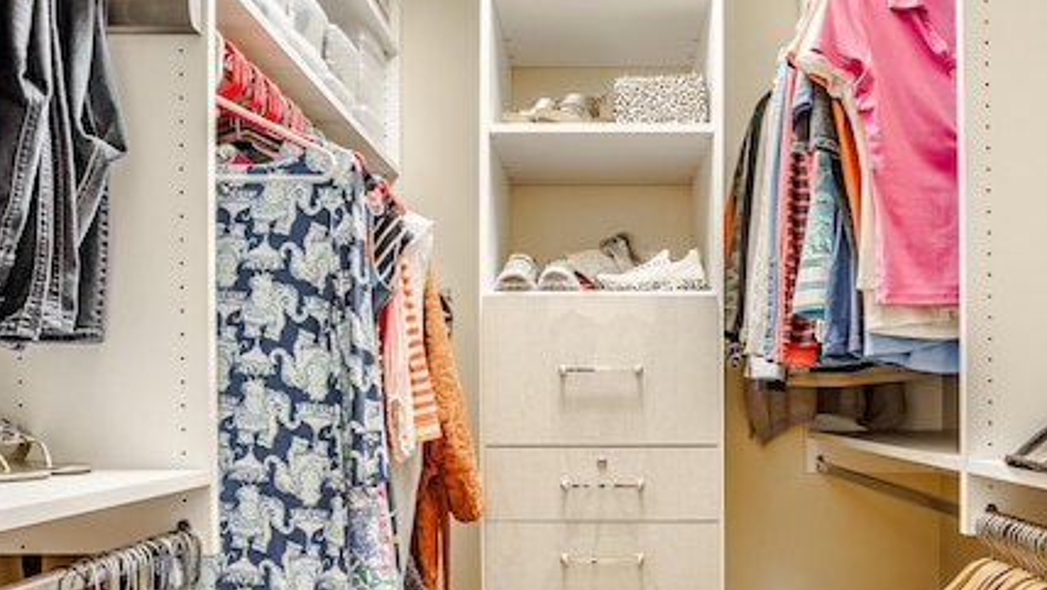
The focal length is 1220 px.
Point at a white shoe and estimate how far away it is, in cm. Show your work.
Location: (661, 275)
Endpoints: (600, 282), (703, 270)
Size in pixels = sqrt((703 - 600)^2 + (282 - 270)^2) = 104 px
Physical size: about 24.4 cm
Depth = focal length * physical size / size in pixels = 1220 * 24.4 / 104 = 286.2 cm
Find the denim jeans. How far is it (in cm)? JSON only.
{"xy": [13, 133], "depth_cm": 138.7}
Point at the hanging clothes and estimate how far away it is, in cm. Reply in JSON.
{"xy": [307, 419], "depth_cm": 201.3}
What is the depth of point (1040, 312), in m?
1.882
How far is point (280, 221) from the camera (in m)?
2.001
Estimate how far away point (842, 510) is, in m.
3.452
